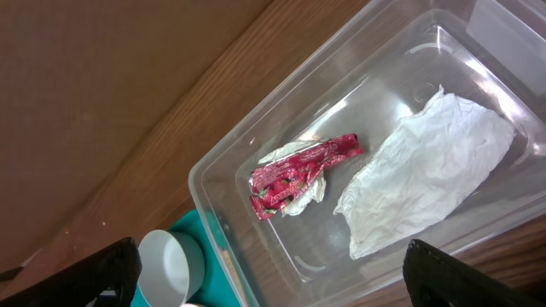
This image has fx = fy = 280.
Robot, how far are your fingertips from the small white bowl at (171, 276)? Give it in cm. 43.4
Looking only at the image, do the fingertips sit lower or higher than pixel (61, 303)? Higher.
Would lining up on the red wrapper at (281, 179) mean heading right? Yes.
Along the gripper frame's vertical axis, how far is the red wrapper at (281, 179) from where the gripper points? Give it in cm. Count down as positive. 8.7
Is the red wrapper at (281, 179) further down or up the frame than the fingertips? Up.
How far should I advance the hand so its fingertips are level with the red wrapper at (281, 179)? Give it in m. 0.202
